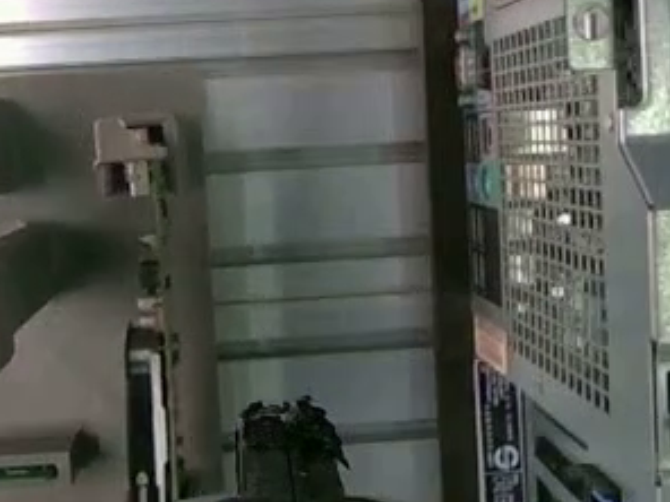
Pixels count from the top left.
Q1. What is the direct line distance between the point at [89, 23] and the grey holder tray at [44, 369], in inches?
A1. 5.7 inches.

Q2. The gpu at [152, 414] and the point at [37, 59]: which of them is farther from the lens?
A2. The point at [37, 59].

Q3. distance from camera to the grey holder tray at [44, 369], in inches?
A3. 14.3 inches.

